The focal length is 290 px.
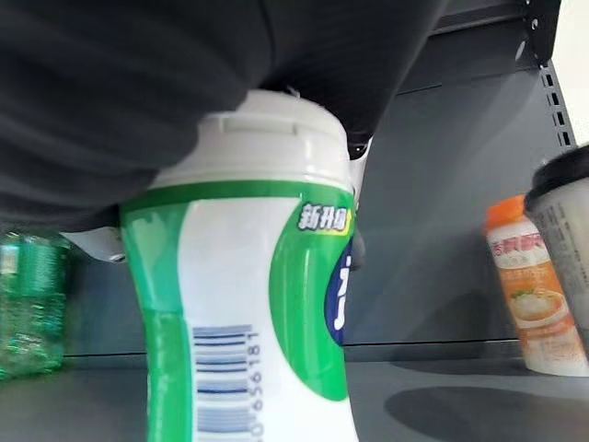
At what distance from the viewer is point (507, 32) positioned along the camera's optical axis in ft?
1.182

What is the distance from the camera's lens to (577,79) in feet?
1.084

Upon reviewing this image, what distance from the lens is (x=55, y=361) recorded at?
0.382 metres

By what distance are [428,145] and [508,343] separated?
0.797ft

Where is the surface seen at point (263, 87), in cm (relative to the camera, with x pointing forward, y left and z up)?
(7.3, 0.4, 3.7)

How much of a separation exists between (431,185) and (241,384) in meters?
0.359

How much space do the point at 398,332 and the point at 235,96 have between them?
346mm

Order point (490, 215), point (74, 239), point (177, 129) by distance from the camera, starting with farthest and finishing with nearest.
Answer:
1. point (490, 215)
2. point (74, 239)
3. point (177, 129)

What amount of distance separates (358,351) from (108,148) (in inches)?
13.99

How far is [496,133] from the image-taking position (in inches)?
13.69

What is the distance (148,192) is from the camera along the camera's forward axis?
0.072 m

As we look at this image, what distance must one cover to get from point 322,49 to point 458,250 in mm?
344

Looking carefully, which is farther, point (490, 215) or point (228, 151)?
point (490, 215)

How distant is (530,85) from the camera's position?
346 millimetres

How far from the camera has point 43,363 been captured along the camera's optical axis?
0.372 meters

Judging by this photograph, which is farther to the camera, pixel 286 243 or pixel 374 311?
pixel 374 311

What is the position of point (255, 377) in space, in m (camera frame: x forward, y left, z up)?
(0.071, 0.006, -0.034)

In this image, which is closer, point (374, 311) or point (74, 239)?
point (74, 239)

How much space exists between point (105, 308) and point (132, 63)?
1.431ft

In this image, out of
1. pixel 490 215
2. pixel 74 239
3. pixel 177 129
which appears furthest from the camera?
pixel 490 215

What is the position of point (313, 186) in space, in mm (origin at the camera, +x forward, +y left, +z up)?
(74, -9, 13)

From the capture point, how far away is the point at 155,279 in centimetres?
7.3

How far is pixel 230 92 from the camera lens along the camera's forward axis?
6.5cm
